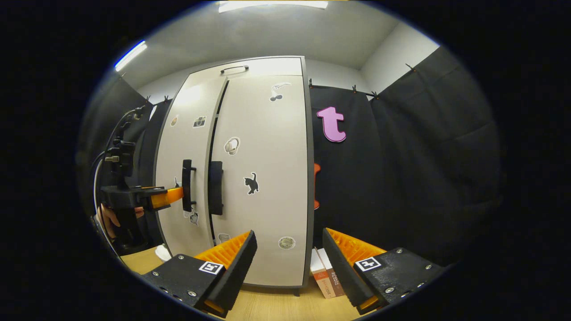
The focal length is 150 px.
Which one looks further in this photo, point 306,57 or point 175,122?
point 306,57

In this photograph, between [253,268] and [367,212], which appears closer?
[253,268]

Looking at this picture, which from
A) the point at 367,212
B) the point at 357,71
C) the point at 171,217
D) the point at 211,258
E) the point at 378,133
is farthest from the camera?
the point at 357,71

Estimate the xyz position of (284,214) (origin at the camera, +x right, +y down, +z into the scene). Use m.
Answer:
(-0.003, 0.137, 0.321)

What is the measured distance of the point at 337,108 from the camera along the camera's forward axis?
911 mm

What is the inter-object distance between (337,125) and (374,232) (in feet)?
2.78

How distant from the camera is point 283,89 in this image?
0.38 meters

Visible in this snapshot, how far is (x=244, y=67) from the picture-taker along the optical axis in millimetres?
413

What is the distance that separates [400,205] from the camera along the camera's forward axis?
0.62m

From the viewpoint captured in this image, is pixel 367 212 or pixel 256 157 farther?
pixel 367 212

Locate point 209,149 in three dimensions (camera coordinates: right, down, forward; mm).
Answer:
(-205, -45, 345)

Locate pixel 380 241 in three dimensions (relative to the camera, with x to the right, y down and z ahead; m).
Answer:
(0.631, 0.582, 0.648)

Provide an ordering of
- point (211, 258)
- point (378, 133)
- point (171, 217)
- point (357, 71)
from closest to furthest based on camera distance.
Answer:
1. point (211, 258)
2. point (171, 217)
3. point (378, 133)
4. point (357, 71)

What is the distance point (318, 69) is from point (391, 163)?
67.97 inches

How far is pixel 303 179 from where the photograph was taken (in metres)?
0.34

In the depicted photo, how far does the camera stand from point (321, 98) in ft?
3.07

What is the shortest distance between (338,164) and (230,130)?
0.68 metres

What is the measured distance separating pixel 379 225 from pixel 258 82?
1.07 meters

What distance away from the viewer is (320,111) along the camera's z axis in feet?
2.97

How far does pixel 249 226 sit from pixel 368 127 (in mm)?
981

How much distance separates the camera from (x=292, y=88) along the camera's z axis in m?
0.38

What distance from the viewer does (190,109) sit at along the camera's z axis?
0.35m

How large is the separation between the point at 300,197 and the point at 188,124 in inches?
15.81
